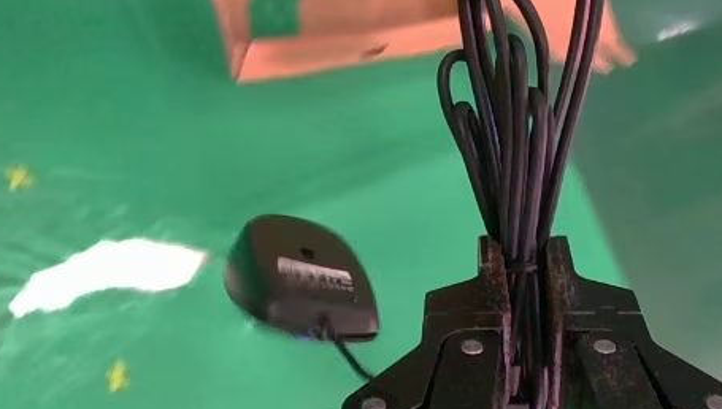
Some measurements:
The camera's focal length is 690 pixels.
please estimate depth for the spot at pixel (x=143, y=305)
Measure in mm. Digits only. 430
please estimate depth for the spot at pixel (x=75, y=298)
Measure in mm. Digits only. 421
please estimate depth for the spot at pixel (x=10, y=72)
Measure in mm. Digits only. 439
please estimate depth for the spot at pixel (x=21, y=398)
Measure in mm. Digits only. 404
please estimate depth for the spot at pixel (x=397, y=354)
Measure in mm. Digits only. 462
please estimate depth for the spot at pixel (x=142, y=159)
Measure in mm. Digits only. 447
